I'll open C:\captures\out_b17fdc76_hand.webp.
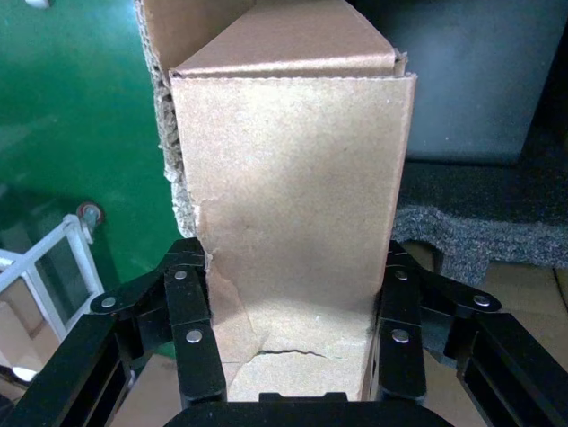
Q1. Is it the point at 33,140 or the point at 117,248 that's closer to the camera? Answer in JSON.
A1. {"estimate": "point at 33,140"}

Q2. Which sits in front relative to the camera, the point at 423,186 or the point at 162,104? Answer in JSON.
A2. {"estimate": "point at 162,104"}

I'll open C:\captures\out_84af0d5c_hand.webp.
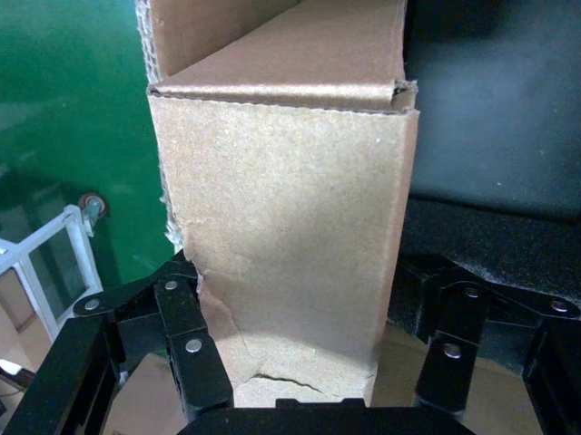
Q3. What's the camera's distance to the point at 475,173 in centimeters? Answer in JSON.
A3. {"estimate_cm": 36.9}

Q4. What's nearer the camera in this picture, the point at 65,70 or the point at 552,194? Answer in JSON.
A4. {"estimate": "point at 552,194"}

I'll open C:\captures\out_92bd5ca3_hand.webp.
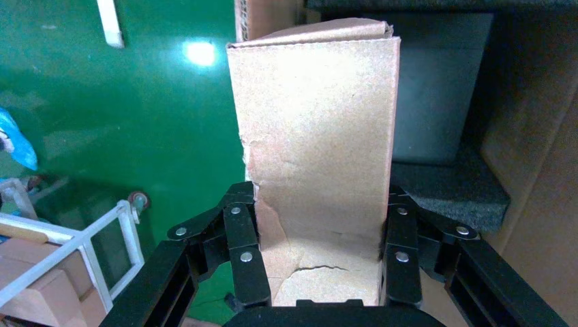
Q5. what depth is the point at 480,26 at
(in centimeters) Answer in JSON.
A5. {"estimate_cm": 37.4}

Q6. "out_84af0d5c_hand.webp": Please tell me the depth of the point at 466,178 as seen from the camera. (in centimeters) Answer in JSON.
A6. {"estimate_cm": 37.3}

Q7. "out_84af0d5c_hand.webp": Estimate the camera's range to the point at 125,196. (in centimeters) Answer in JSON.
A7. {"estimate_cm": 139.7}

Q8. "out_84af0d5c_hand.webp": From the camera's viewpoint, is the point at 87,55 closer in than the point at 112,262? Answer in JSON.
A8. {"estimate": true}

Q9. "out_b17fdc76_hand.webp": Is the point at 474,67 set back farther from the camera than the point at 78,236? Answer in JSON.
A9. {"estimate": false}

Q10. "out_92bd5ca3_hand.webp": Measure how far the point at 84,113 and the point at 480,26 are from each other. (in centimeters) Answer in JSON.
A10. {"estimate_cm": 152.0}

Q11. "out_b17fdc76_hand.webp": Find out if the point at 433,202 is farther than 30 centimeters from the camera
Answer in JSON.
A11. {"estimate": true}

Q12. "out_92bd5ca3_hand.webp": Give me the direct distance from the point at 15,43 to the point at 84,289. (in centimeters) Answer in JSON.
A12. {"estimate_cm": 106.7}

